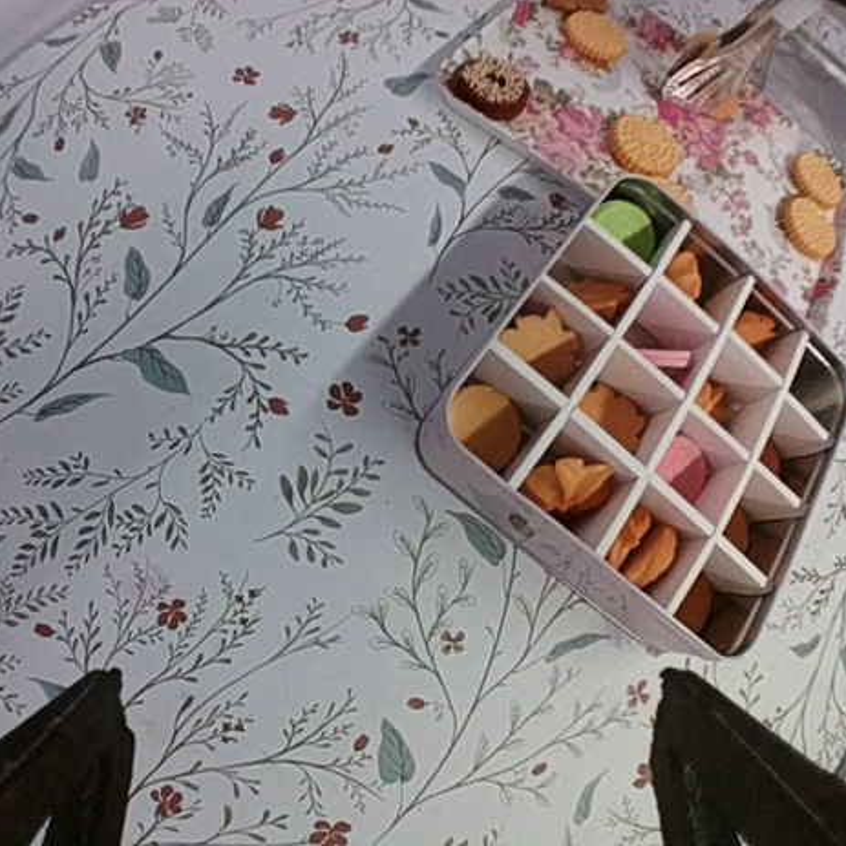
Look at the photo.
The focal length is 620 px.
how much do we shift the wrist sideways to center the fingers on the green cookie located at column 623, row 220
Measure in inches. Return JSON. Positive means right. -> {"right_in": 4.9}
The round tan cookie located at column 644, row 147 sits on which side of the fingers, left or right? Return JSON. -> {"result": "right"}
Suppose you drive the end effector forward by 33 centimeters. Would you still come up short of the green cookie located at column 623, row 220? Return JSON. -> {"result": false}
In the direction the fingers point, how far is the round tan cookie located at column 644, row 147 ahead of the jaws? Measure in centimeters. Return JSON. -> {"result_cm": 32.0}
